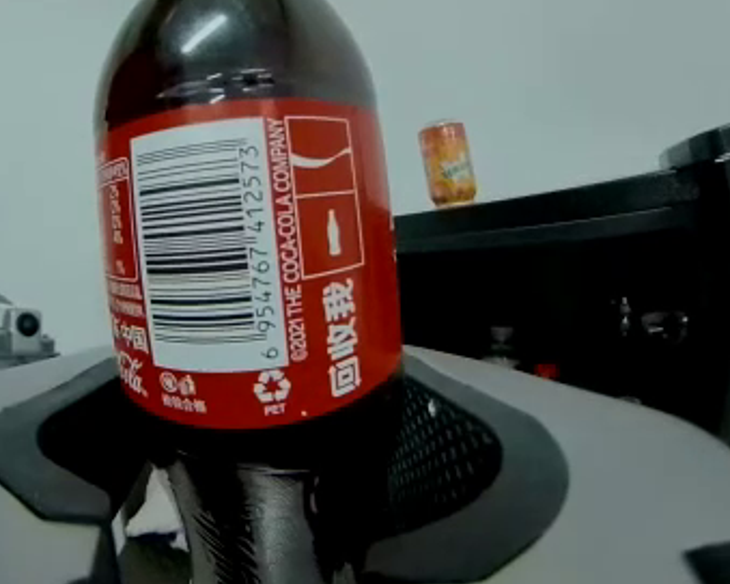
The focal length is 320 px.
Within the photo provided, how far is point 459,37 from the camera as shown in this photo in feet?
1.713

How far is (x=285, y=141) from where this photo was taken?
2.54 inches

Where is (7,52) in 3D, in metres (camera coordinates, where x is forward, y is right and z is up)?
(0.327, -0.864, 0.543)

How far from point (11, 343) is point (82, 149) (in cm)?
70.6

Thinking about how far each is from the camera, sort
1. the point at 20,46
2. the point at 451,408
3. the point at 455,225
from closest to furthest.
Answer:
the point at 451,408 < the point at 455,225 < the point at 20,46

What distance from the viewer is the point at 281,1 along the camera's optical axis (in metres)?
0.060

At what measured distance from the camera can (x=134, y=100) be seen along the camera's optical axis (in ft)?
0.175

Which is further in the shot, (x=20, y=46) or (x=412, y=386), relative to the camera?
(x=20, y=46)

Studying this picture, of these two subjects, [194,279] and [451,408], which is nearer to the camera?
[194,279]

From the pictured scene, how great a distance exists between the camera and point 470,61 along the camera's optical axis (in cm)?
53.0

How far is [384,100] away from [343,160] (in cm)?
70.6

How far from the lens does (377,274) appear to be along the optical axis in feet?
0.297

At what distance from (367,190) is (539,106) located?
58.0 centimetres

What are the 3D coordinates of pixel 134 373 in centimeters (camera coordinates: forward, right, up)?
(7.4, -5.8, -2.6)

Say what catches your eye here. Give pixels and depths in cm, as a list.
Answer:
- bottle [246,268]: 6.7 cm

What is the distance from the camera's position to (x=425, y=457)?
0.329 feet

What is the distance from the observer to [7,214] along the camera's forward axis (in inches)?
17.41
